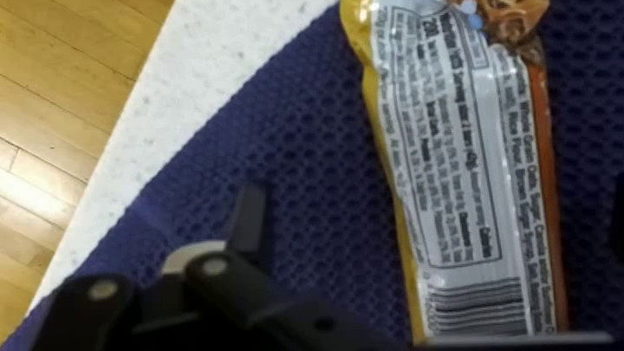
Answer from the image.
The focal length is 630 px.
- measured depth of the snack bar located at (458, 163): 5.8 in
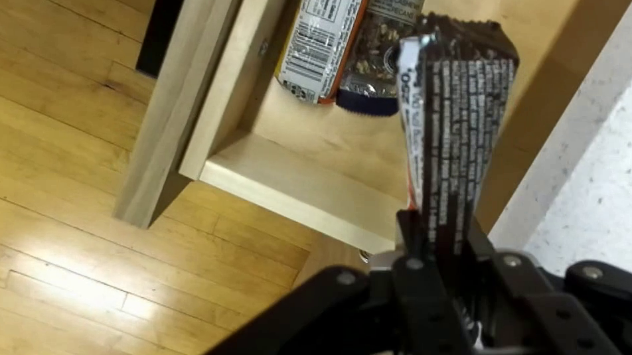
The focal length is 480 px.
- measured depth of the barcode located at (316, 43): 12.3 in
